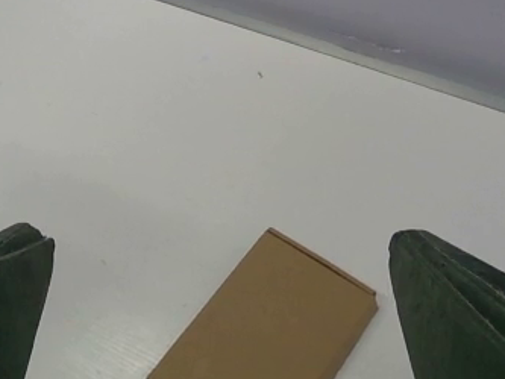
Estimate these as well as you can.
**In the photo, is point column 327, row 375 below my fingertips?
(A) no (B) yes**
B

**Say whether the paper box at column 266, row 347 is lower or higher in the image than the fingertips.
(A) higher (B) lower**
B

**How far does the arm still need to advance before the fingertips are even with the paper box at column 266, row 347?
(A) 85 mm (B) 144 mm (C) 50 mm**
B

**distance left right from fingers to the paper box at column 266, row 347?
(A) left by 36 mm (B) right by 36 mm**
B

